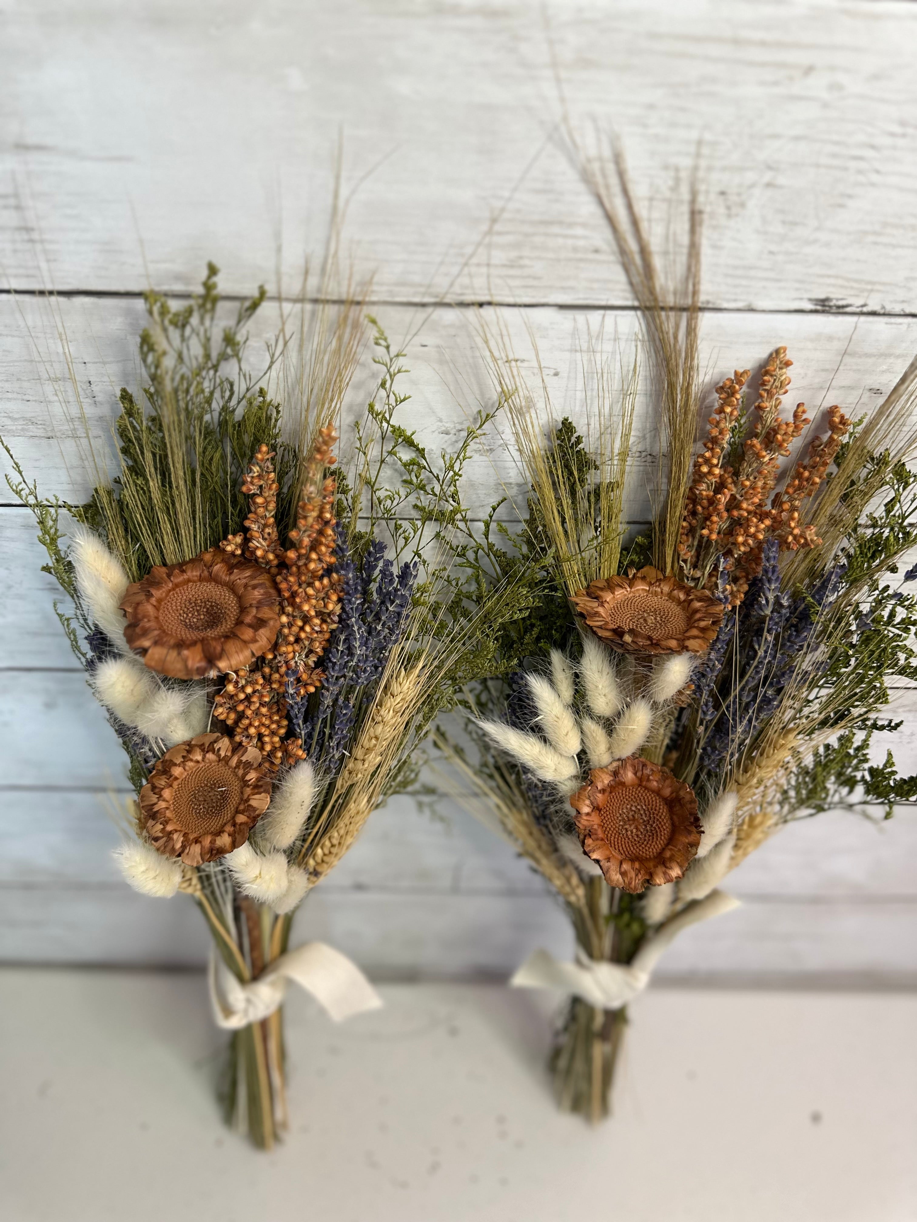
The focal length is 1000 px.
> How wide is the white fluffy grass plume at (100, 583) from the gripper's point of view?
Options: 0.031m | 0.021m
0.021m
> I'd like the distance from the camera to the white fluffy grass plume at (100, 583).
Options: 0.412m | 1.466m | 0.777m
0.412m
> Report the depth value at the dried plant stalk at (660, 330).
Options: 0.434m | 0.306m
0.434m
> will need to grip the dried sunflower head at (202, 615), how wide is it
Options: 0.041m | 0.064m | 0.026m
0.064m
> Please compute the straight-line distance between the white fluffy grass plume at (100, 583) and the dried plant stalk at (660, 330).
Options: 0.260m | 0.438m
0.260m
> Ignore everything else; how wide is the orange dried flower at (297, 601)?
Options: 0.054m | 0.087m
0.054m
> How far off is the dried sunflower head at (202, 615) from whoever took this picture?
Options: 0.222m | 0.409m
0.409m
